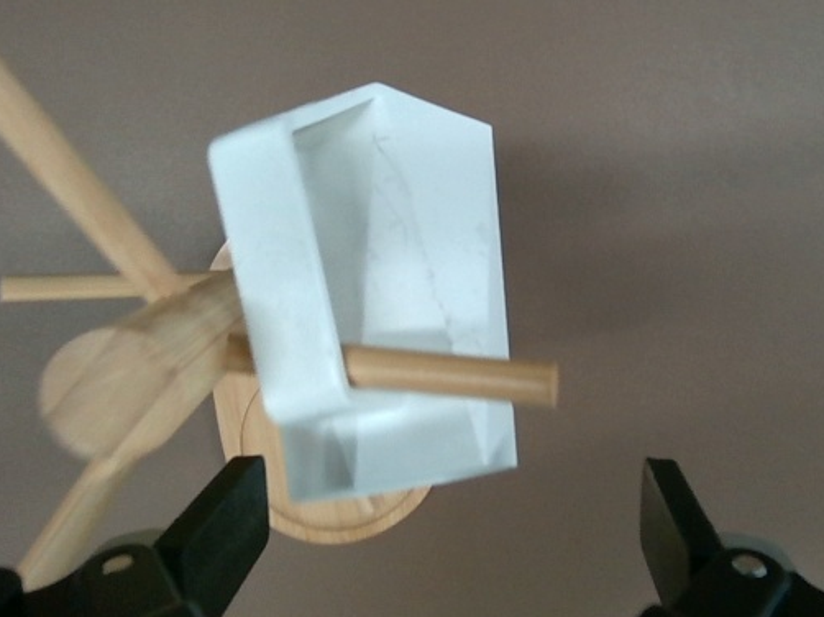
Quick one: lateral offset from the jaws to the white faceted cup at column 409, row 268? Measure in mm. 11 to the left
